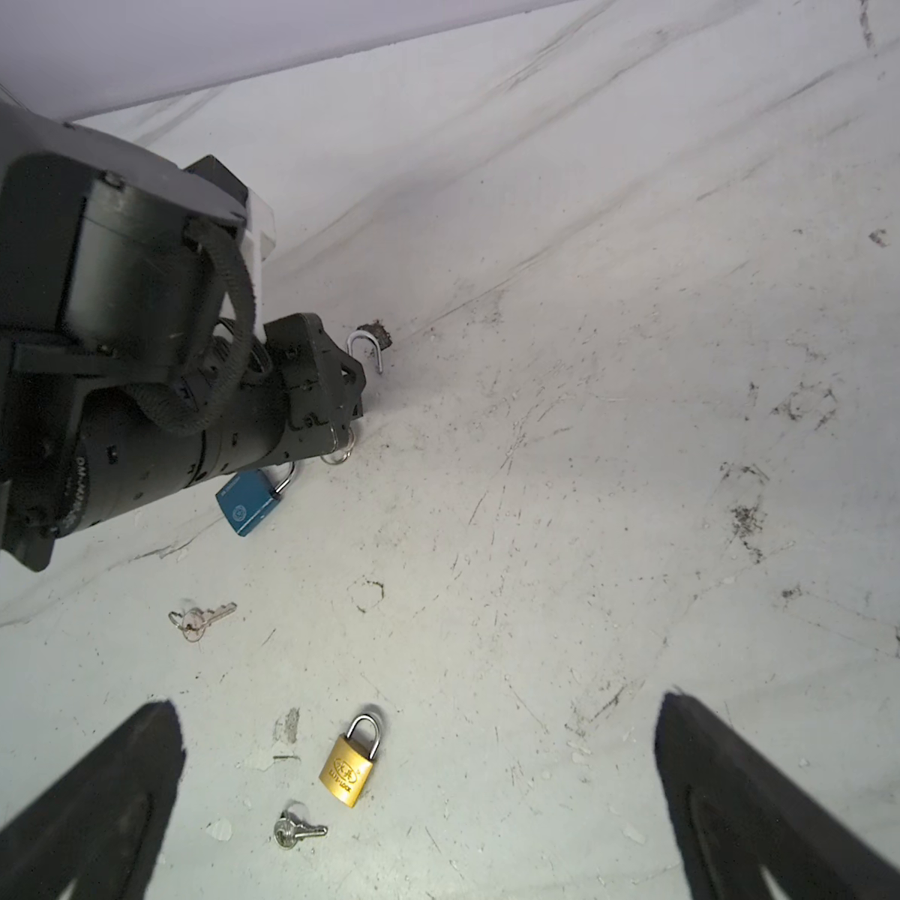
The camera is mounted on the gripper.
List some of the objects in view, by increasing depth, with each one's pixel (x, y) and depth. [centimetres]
- gold padlock: [346, 770], 27.9 cm
- silver key: [288, 830], 28.8 cm

